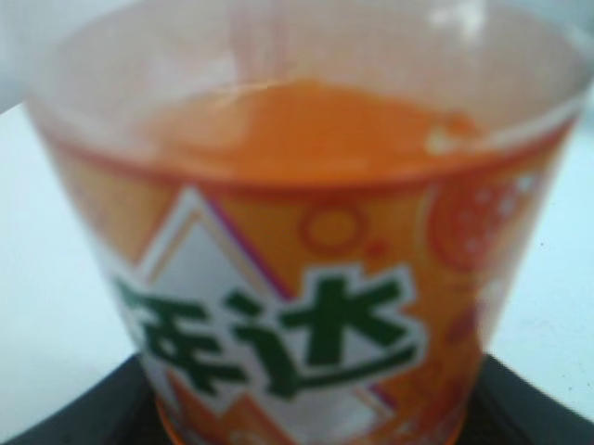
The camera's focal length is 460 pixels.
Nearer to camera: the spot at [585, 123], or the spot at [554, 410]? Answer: The spot at [554, 410]
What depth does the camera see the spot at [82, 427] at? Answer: 7.0 cm
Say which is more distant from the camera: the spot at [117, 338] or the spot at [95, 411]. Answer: The spot at [117, 338]
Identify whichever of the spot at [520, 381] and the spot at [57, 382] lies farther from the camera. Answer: The spot at [57, 382]
